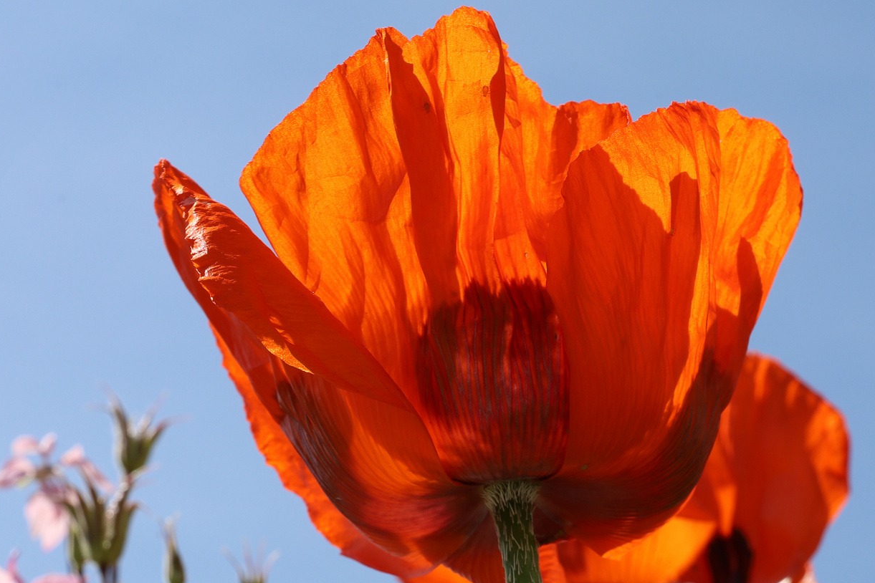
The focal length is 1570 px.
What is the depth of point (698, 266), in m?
0.26
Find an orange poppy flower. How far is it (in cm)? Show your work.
Pixel: (483, 296)
Edges: (205, 310), (771, 278)
Span in pixels = sqrt((771 - 205)^2 + (310 - 278)^2) = 567 px
Actual span ≈ 9.5 cm
Depth = focal length * actual span / span in pixels = 1570 * 9.5 / 567 = 26.3 cm
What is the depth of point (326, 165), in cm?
26.0
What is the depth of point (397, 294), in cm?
26.2
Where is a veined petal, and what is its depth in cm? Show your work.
Pixel: (438, 230)
Edges: (382, 32), (504, 477)
Span in pixels = sqrt((504 - 382)^2 + (477 - 32)^2) = 461 px
Actual span ≈ 7.7 cm
Depth = focal length * actual span / span in pixels = 1570 * 7.7 / 461 = 26.2 cm
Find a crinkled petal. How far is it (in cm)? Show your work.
Pixel: (660, 306)
Edges: (600, 549), (709, 107)
Span in pixels = sqrt((709 - 600)^2 + (549 - 107)^2) = 455 px
Actual span ≈ 7.5 cm
Depth = focal length * actual span / span in pixels = 1570 * 7.5 / 455 = 25.9 cm
